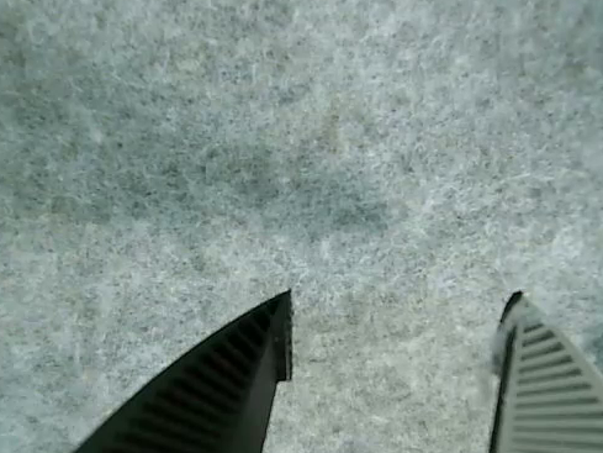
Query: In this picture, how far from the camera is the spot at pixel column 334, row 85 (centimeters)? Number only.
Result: 12.4
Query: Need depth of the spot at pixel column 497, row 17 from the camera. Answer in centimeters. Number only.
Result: 11.6
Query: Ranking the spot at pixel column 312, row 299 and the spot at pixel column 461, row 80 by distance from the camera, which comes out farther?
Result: spot at pixel column 312, row 299
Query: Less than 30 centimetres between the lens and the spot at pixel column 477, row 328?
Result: yes
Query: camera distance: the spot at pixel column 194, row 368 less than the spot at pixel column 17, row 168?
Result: yes
